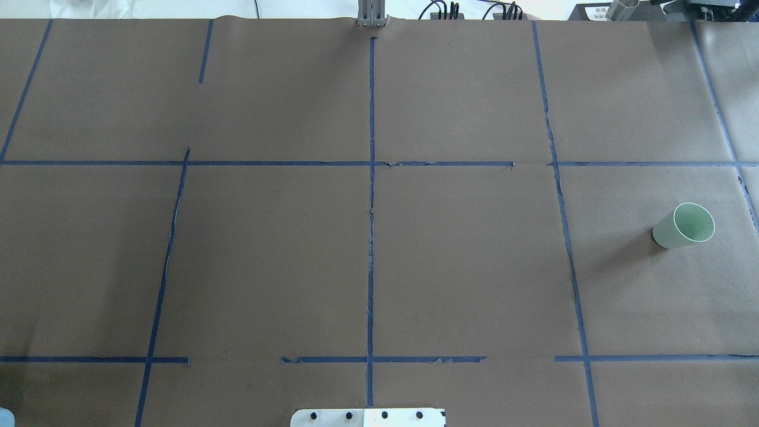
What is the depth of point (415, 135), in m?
0.927
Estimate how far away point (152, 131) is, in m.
0.929
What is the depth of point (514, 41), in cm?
102.2
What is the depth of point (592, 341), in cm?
76.9
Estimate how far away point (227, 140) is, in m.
0.917
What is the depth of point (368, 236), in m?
0.844
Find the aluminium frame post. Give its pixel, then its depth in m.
(371, 13), 0.989 m
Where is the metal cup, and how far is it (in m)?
(621, 10), 1.068 m
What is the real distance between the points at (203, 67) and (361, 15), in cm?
40.0
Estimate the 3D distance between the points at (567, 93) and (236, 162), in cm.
77.6
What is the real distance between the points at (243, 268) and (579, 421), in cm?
68.1
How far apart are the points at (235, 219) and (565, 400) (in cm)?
72.0
